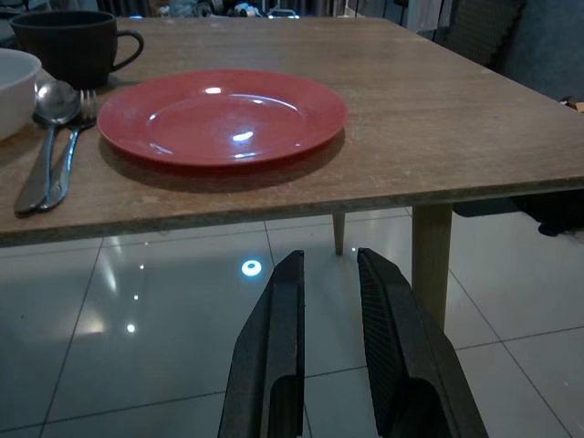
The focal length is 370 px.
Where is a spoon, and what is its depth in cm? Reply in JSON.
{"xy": [57, 99], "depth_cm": 33.0}
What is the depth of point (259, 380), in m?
0.066
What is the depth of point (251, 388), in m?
0.065
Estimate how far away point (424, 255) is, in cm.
48.1
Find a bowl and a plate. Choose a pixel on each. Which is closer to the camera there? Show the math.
Bowl: pixel (16, 114), depth: about 29.2 cm
Plate: pixel (203, 118), depth: about 34.8 cm
Comparison: 29.2 < 34.8
Closer to the camera: bowl
